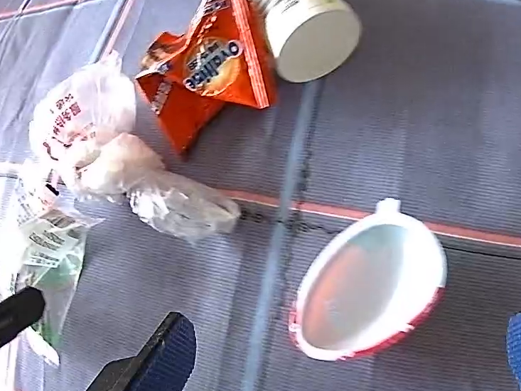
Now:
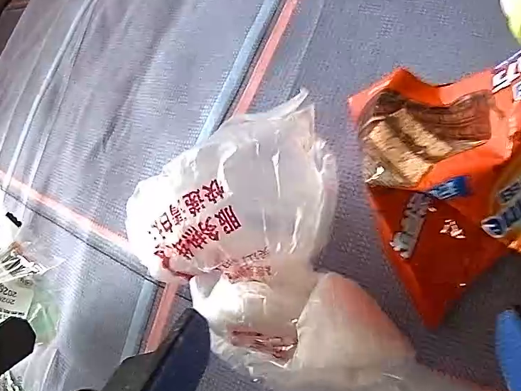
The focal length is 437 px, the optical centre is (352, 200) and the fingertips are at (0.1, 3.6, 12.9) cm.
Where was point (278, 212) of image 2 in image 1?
[99, 106]
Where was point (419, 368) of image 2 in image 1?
[167, 173]
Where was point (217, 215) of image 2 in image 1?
[70, 107]
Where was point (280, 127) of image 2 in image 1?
[102, 67]
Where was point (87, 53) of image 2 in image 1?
[5, 66]
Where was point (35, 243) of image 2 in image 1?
out of view
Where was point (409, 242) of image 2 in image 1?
[159, 105]
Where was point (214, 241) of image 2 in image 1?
[68, 121]
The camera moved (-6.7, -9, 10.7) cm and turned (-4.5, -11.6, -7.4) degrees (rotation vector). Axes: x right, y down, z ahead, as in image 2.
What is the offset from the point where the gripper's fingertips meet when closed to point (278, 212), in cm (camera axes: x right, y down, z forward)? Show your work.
Match in image 1: (99, 106)
Lens distortion: too large to triangulate
Estimated depth ≈ 12.0 cm
Right of the camera = (x − centre x) × depth ÷ focal length = (278 − 352) × 12.0 ÷ 437 = -2.0 cm
Down from the camera = (y − centre y) × depth ÷ focal length = (212 − 200) × 12.0 ÷ 437 = 0.3 cm
Offset = (right, down, depth) − fingertips = (-2.0, 0.3, 12.0) − (0.1, 3.6, 12.9) = (-2.1, -3.3, -0.9) cm
Is that point where the fingertips would close? no
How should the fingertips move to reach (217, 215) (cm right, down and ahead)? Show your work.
Match in image 1: (70, 107)
Lens distortion: too large to triangulate
Estimated depth ≈ 11.9 cm
Right of the camera = (x − centre x) × depth ÷ focal length = (217 − 352) × 11.9 ÷ 437 = -3.7 cm
Down from the camera = (y − centre y) × depth ÷ focal length = (215 − 200) × 11.9 ÷ 437 = 0.4 cm
Offset = (right, down, depth) − fingertips = (-3.7, 0.4, 11.9) − (0.1, 3.6, 12.9) = (-3.8, -3.2, -1.0) cm
Is that point where the fingertips would close? no
